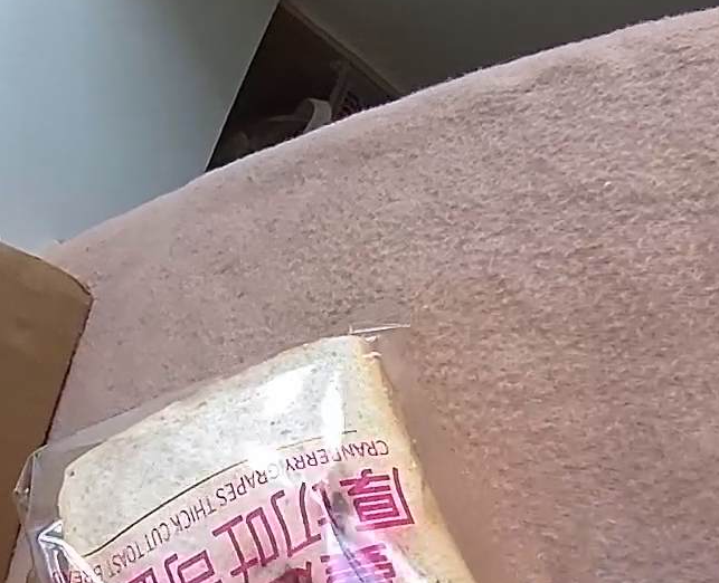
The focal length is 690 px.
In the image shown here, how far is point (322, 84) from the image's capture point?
2.802 feet

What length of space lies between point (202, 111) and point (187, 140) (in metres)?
0.04

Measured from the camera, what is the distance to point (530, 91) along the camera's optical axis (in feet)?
0.61

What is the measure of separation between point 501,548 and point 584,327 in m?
0.05

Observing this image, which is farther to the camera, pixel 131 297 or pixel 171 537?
pixel 131 297

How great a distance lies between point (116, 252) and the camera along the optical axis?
349 millimetres

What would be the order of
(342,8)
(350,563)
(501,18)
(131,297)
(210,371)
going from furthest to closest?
(342,8) → (501,18) → (131,297) → (210,371) → (350,563)

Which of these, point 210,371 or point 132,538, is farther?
point 210,371

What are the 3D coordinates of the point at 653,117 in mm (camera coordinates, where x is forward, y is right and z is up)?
(152, 70, 44)

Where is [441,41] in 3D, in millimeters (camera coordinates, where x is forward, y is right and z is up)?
(783, 96, 301)

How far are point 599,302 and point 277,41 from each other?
30.13 inches

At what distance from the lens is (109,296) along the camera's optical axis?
0.33 metres

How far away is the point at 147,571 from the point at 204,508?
0.055ft

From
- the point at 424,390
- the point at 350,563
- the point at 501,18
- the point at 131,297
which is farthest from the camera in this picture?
the point at 501,18

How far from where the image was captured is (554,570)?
120mm

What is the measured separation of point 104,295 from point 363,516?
10.45 inches

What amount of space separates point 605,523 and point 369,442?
0.156 feet

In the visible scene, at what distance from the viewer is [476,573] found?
0.432ft

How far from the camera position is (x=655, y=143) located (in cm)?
14.9

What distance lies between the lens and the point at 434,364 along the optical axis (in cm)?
16.6

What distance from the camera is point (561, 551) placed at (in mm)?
121

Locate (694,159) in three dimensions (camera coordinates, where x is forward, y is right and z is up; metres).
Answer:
(0.139, 0.074, 0.032)

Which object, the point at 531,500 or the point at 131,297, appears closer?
the point at 531,500
